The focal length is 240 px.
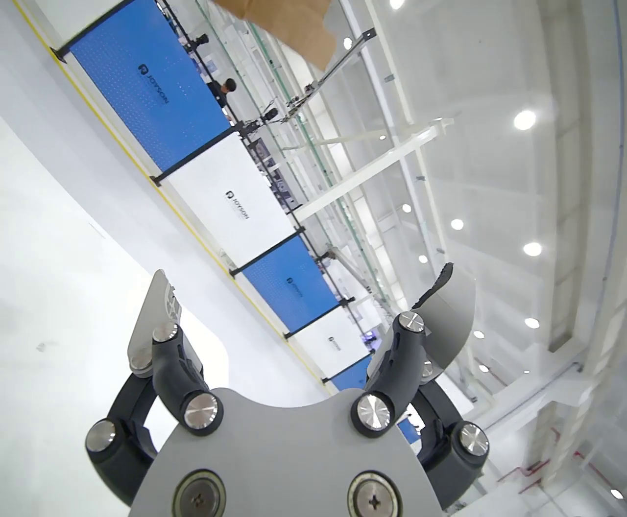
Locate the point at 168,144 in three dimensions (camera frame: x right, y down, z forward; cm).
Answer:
(-122.9, -102.1, 228.6)

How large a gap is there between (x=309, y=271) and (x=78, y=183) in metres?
2.342

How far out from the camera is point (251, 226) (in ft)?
9.100

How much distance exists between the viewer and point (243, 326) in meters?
2.503

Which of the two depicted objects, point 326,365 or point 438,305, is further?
point 326,365

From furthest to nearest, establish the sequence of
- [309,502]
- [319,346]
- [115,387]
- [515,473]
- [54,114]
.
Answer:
[515,473]
[319,346]
[54,114]
[115,387]
[309,502]

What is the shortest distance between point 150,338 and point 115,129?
287.6 centimetres

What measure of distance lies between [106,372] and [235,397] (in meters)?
0.323

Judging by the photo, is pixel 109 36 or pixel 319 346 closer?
pixel 109 36

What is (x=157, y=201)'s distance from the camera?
92.70 inches

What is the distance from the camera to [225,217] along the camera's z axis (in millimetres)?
2679

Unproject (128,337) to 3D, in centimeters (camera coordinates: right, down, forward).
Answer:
(-24.1, 12.3, 34.2)

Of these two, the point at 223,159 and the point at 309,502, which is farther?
the point at 223,159

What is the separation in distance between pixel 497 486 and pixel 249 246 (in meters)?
8.032

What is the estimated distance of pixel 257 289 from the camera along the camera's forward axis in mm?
3097

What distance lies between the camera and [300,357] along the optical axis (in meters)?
3.570

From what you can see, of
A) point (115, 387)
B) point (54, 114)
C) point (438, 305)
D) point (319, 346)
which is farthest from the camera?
point (319, 346)

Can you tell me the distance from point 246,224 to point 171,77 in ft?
4.975

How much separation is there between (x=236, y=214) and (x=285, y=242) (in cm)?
66.0

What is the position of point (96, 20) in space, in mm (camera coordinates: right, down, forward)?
(-1655, -1937, 1823)

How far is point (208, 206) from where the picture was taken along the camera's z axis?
8.536ft

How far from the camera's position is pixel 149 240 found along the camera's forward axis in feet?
6.111

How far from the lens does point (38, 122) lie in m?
1.412
